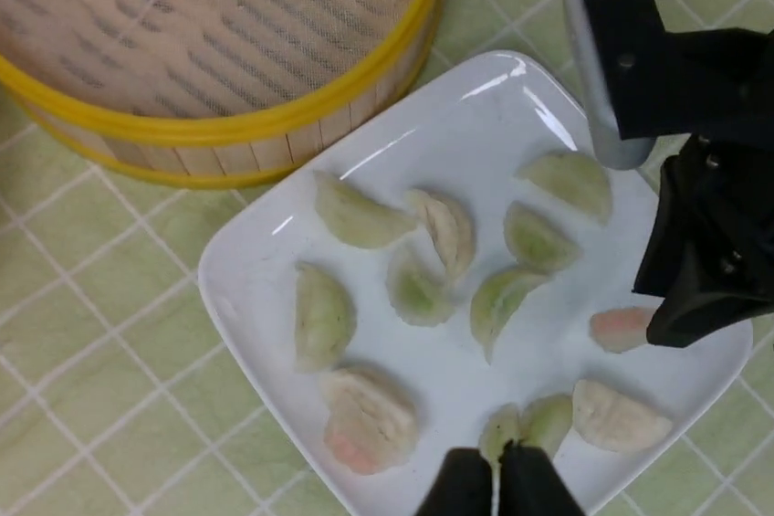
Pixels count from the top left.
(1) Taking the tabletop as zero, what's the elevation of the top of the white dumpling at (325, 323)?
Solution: approximately 0.030 meters
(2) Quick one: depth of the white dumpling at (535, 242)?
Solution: approximately 0.449 meters
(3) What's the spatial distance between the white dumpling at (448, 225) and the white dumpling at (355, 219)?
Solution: approximately 0.049 meters
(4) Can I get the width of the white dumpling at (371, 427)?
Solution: approximately 0.043 meters
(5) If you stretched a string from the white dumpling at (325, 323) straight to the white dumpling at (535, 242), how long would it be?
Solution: approximately 0.122 meters
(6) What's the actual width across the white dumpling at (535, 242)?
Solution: approximately 0.028 meters
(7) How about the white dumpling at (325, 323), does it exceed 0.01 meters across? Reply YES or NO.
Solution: YES
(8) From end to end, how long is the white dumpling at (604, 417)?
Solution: approximately 0.051 meters
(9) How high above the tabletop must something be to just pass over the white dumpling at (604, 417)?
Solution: approximately 0.029 meters
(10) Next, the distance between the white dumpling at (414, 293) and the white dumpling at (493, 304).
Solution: approximately 0.042 meters
